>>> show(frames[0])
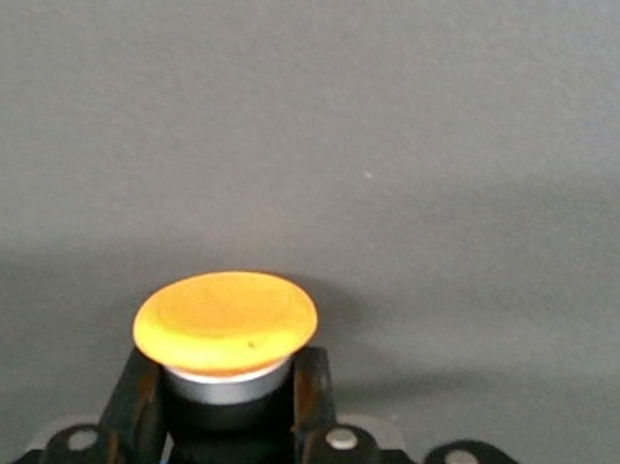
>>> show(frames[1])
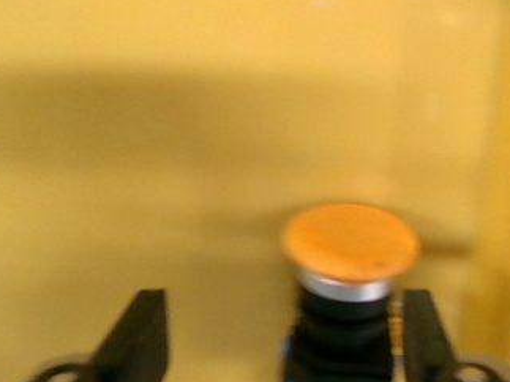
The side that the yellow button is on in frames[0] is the left.
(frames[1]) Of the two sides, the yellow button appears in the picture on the right.
